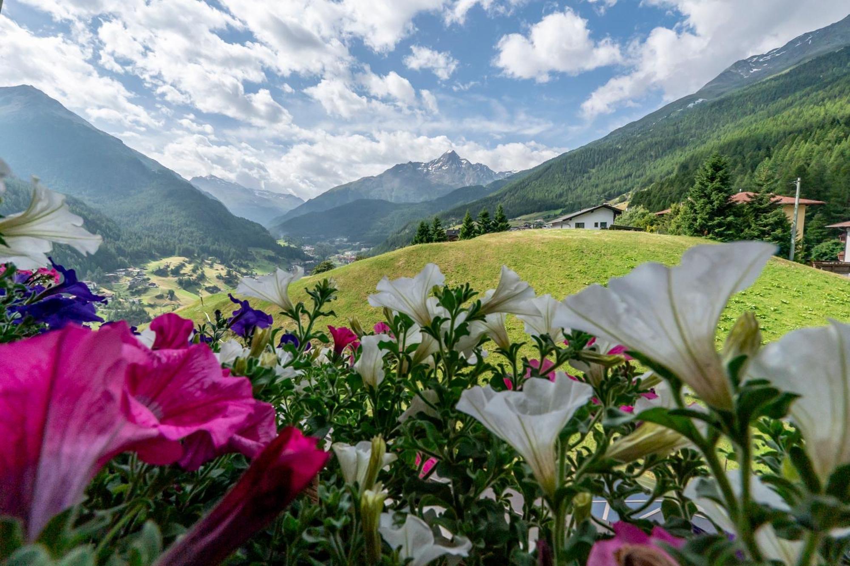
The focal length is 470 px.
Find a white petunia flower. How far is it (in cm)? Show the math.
Position in the image: (674, 311)
Opposite edges: (565, 325), (771, 255)
Size in pixels = √((771 − 565)² + (325 − 255)²) = 218 px
Physical size ≈ 7.8 cm
Depth = focal length × physical size ÷ size in pixels = 470 × 7.8 ÷ 218 = 16.8 cm
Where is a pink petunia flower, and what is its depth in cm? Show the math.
Position in the image: (188, 403)
Opposite edges: (126, 375), (270, 438)
Size in pixels = √((270 − 126)² + (438 − 375)²) = 157 px
Physical size ≈ 5.7 cm
Depth = focal length × physical size ÷ size in pixels = 470 × 5.7 ÷ 157 = 17.1 cm
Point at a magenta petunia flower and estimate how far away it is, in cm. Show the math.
Position in the image: (250, 499)
Opposite edges: (159, 564), (317, 438)
Size in pixels = √((317 − 159)² + (564 − 438)²) = 202 px
Physical size ≈ 7.2 cm
Depth = focal length × physical size ÷ size in pixels = 470 × 7.2 ÷ 202 = 16.8 cm
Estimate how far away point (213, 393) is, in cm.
17.3
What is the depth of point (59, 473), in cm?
16.8
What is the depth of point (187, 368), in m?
0.173
